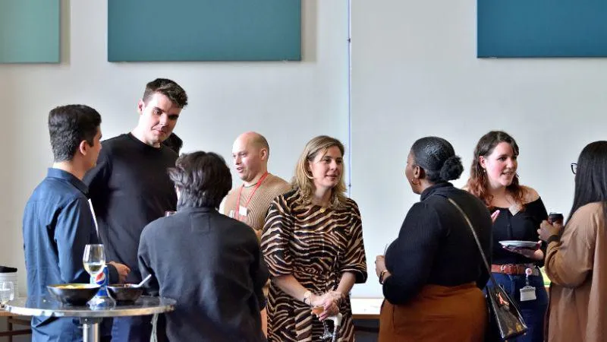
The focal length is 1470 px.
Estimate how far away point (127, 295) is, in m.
4.868
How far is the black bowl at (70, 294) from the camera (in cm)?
470.1
